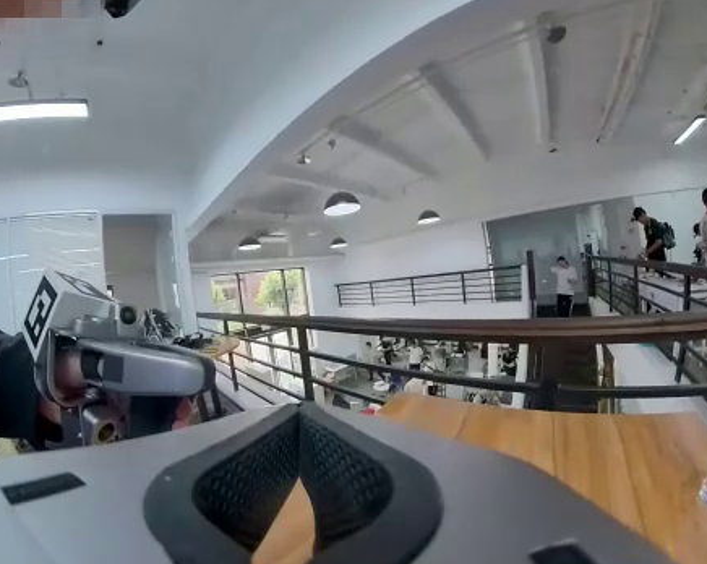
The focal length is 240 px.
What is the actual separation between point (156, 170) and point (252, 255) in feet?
9.780

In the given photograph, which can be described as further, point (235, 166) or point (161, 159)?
point (161, 159)

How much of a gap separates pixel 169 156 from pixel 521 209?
499.7 cm

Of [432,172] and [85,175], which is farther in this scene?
[432,172]

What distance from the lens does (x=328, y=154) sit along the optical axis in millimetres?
3339

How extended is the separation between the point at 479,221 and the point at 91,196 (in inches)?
217.01

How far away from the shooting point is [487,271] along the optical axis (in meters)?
4.327

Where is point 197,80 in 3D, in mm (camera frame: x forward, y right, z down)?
(1467, -1191, -1725)

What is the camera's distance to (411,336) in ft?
2.956

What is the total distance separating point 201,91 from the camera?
1.569 m

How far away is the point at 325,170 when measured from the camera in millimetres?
3773

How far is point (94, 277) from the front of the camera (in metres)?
1.455

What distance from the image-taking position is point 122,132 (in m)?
1.591

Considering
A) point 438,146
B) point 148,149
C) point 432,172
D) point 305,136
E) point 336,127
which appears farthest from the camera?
point 432,172

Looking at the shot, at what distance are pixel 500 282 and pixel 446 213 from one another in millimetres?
1569

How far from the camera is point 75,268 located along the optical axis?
4.344ft

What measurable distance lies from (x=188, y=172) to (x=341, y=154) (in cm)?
210.2

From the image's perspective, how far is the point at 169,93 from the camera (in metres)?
1.472

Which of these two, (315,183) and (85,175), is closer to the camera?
(85,175)

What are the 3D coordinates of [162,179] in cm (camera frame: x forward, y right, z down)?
(195.3, -188.5, -110.9)

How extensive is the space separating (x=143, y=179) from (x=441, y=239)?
486.8 centimetres

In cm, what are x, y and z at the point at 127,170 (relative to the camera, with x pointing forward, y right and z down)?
(168.3, -214.0, -116.2)

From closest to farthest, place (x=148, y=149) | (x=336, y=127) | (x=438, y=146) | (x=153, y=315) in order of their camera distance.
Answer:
(x=153, y=315) → (x=148, y=149) → (x=336, y=127) → (x=438, y=146)
